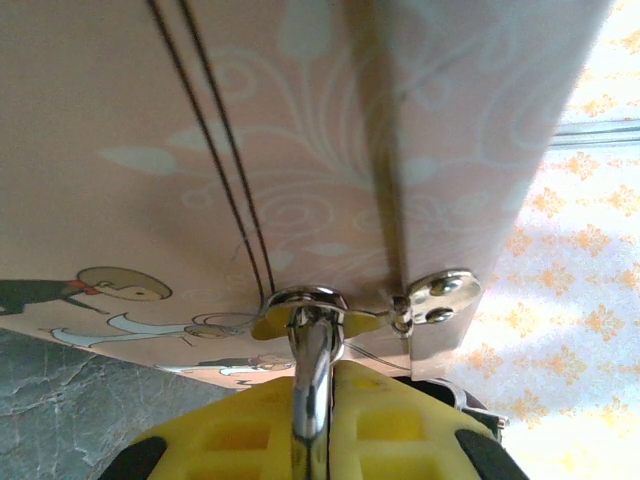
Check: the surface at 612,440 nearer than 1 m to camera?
Yes.
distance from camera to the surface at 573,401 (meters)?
0.611 m.
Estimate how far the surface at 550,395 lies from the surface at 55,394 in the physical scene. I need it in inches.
27.8 in.
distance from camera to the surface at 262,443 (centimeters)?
6.3 cm.
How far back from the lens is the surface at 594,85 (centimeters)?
62.4 cm.
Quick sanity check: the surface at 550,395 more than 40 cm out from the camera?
Yes.
